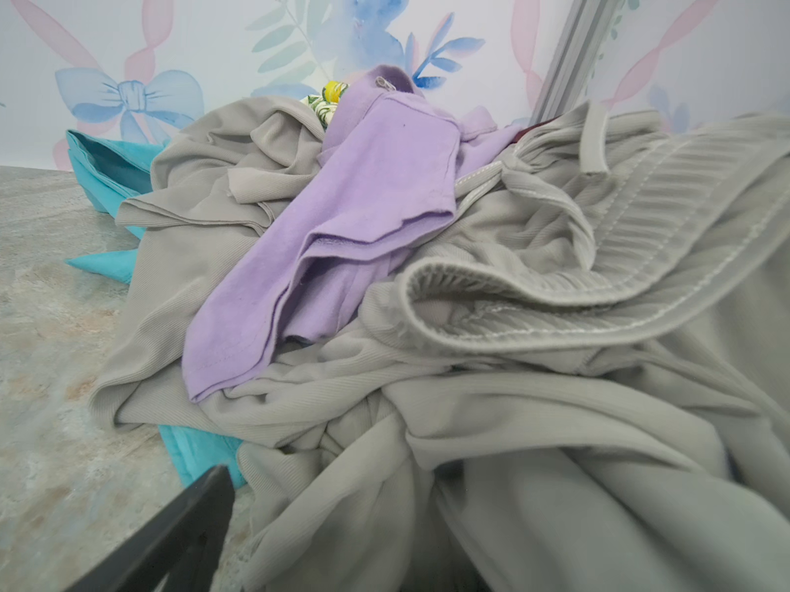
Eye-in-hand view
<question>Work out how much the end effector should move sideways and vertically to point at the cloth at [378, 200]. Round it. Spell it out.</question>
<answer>Left zero centimetres / up five centimetres</answer>
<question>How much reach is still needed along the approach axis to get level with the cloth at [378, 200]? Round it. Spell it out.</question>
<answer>Thirteen centimetres</answer>
